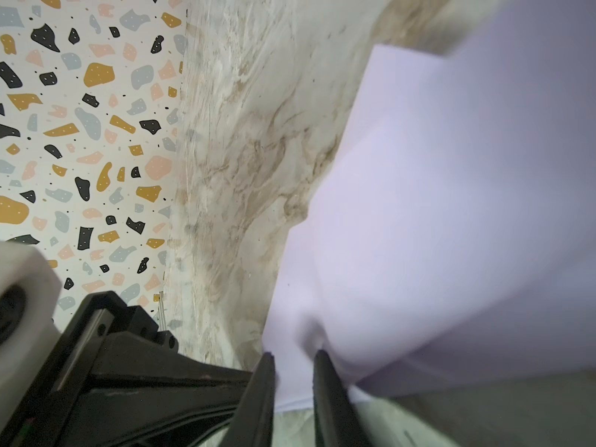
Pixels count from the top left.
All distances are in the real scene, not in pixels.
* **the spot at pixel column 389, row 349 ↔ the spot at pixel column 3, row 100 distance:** 0.761 metres.
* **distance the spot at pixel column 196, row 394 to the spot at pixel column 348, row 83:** 0.139 metres.
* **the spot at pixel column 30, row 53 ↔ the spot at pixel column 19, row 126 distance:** 0.134 metres.
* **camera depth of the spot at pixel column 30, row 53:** 0.479 metres.
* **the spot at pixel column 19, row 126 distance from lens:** 0.491 metres.
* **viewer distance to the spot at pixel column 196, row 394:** 0.113 metres.
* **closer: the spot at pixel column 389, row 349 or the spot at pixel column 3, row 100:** The spot at pixel column 389, row 349.
